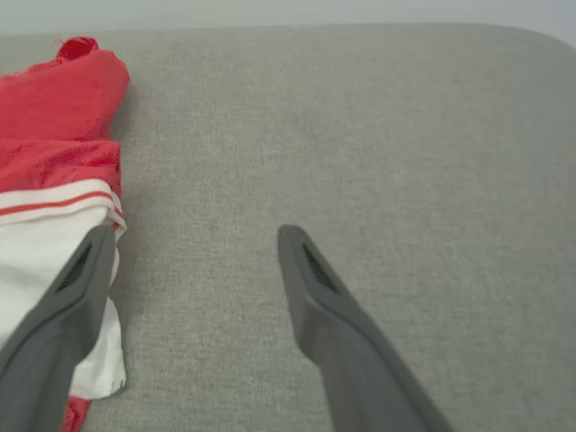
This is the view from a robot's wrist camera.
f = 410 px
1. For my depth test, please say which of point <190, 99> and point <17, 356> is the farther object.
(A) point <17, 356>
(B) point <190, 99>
(B)
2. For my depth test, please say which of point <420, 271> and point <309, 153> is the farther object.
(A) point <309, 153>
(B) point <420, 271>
(A)
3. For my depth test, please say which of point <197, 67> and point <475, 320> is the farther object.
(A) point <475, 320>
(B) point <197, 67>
(B)
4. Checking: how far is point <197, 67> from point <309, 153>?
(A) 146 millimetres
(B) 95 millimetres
(A)
